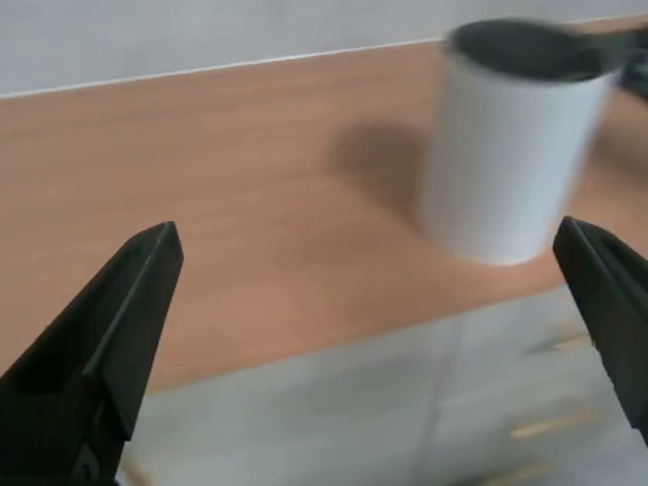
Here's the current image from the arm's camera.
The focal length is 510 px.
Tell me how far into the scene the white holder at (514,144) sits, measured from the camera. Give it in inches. ~16.2 inches
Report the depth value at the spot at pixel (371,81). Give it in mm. ~819 millimeters
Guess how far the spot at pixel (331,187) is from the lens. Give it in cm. ~61.3 centimeters
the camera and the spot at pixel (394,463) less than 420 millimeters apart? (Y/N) N
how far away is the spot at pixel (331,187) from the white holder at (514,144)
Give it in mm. ~250 millimeters
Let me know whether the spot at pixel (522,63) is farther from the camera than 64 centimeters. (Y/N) N
